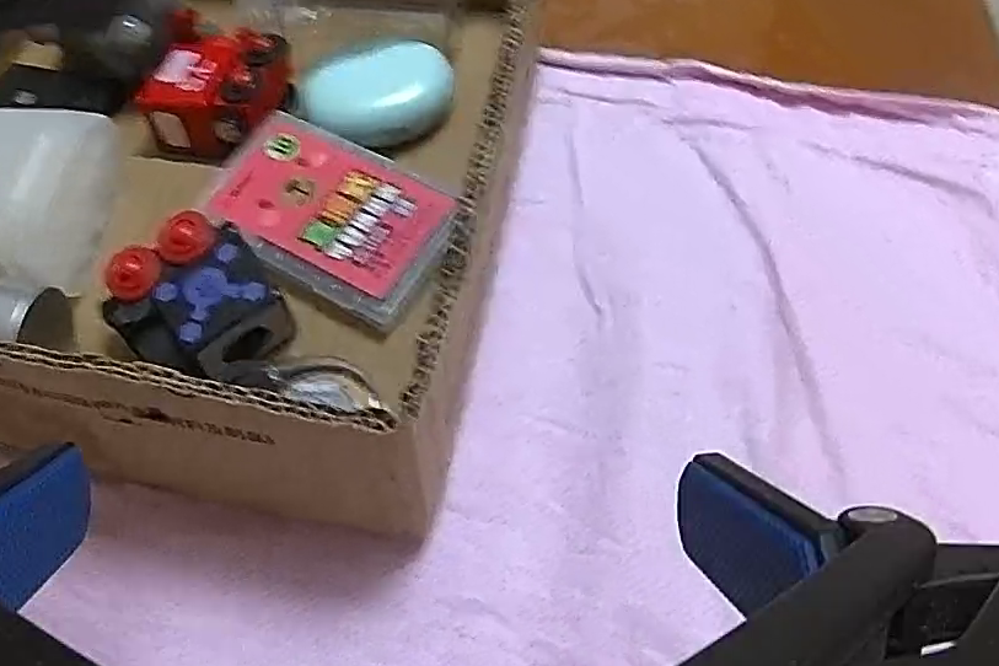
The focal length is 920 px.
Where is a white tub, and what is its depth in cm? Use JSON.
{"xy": [1, 187], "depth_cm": 29.4}
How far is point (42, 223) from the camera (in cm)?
28.9
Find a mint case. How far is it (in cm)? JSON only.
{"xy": [379, 98], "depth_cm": 33.5}
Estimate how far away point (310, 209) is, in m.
0.31
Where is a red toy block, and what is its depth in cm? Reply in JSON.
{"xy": [216, 89], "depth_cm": 33.9}
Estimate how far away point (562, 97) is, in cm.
37.6
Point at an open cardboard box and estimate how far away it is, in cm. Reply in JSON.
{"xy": [124, 422], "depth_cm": 23.8}
